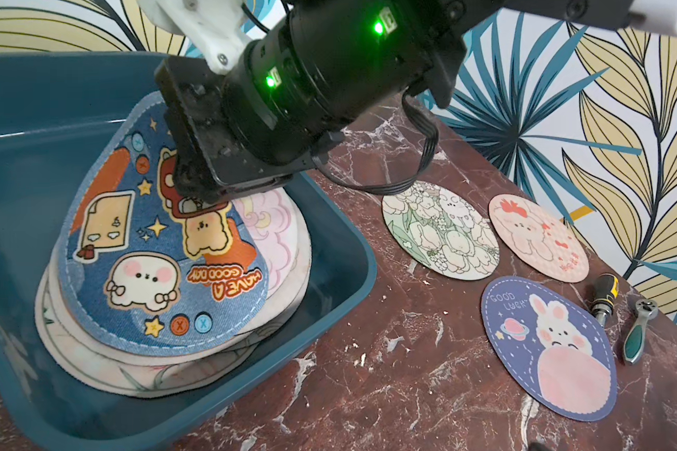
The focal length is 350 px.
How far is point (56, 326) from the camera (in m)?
0.248
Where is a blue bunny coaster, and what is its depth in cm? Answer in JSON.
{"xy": [164, 278], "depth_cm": 26.5}
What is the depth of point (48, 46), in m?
0.370
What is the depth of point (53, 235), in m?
0.292
